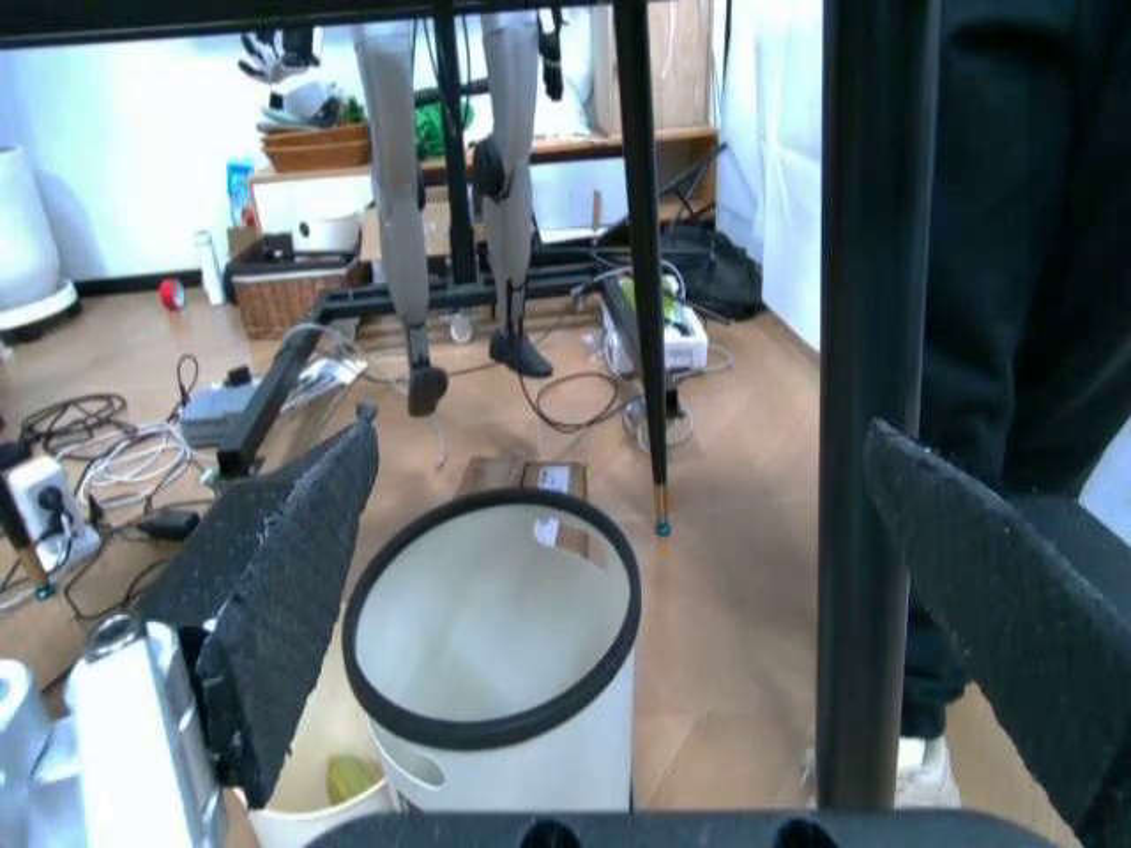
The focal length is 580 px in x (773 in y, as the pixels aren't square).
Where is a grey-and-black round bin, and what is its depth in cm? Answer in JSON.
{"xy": [495, 656], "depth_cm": 57.9}
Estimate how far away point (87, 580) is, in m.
1.17
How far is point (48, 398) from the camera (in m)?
1.82
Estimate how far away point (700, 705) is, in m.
0.89
